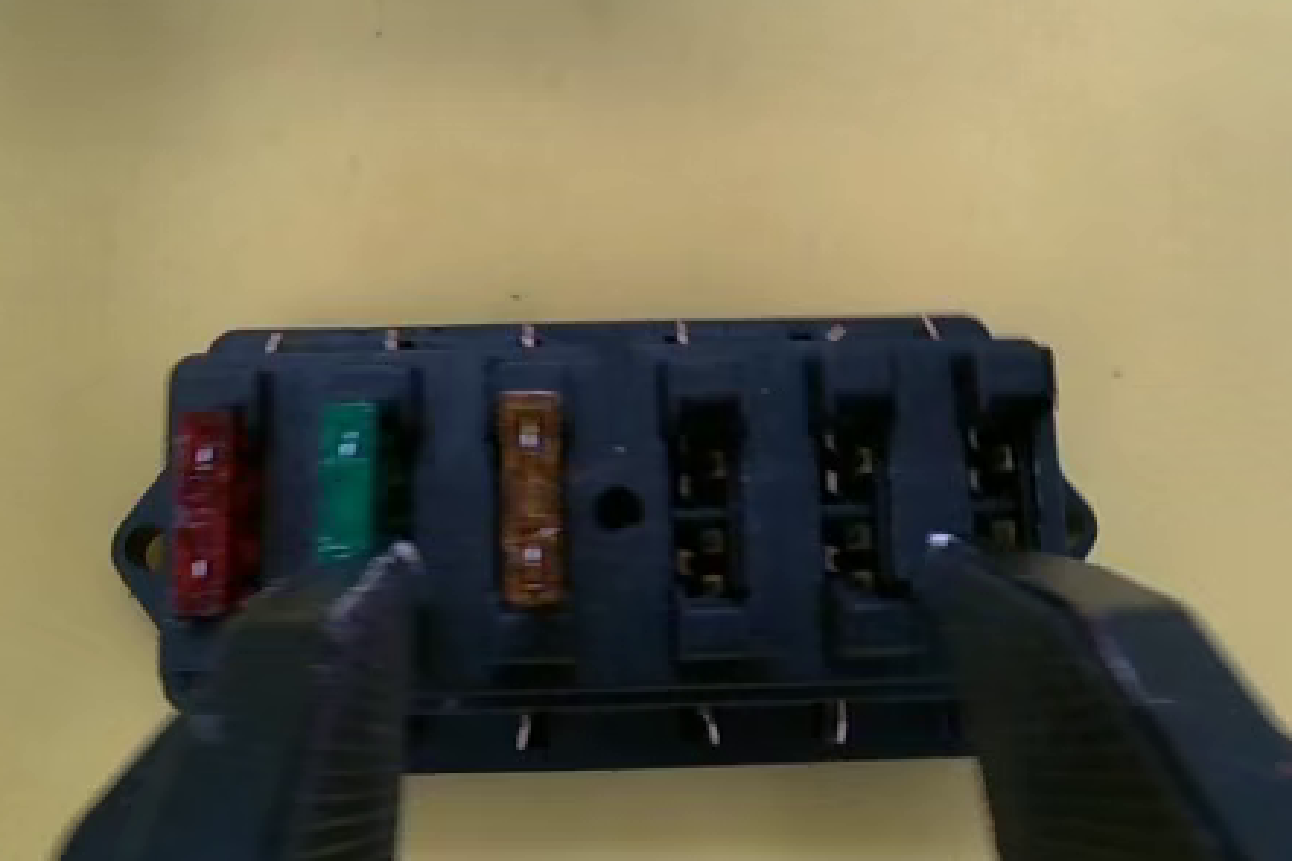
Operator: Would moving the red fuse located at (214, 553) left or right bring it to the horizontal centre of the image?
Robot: right
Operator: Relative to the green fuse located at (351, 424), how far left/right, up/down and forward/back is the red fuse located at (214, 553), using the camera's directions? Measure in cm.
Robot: left 1.3 cm / down 1.3 cm / back 0.3 cm
